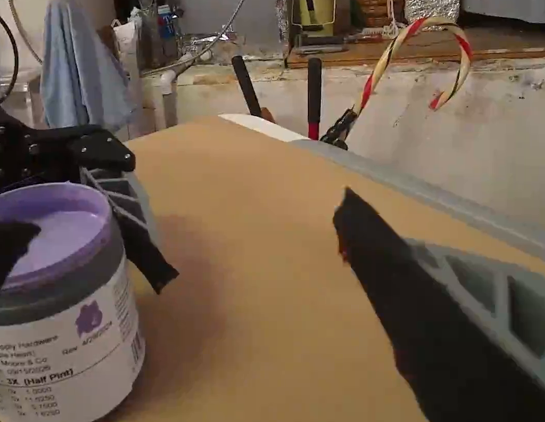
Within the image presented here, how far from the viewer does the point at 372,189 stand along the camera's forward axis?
0.337 meters

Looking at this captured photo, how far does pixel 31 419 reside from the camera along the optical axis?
18.4 centimetres

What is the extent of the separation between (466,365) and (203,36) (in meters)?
1.510

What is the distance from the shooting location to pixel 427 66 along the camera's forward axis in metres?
1.228

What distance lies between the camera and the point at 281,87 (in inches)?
50.67

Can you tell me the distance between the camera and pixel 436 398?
91mm

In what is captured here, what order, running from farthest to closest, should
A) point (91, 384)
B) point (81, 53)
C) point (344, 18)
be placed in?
point (344, 18) → point (81, 53) → point (91, 384)

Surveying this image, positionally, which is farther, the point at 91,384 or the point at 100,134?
the point at 100,134

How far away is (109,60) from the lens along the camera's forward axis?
3.746 ft

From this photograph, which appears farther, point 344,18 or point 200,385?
point 344,18

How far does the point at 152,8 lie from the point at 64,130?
4.349 ft

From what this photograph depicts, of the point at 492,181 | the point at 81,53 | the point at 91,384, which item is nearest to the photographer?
the point at 91,384

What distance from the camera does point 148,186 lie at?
37.1cm

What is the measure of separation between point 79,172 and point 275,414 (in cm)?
14.8

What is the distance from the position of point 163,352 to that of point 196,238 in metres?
0.088

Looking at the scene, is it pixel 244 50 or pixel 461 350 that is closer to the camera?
pixel 461 350

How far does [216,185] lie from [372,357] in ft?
0.575

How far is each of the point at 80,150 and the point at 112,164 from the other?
19mm

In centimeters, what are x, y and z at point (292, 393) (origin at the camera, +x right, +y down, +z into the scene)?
(0.9, 7.3, 21.5)

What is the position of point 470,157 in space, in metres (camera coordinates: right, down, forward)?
(0.508, -0.129, 1.325)

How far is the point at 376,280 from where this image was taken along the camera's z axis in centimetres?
11.0

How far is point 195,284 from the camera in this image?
276 millimetres

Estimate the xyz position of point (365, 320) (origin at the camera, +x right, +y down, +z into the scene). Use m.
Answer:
(0.043, 0.050, 0.247)
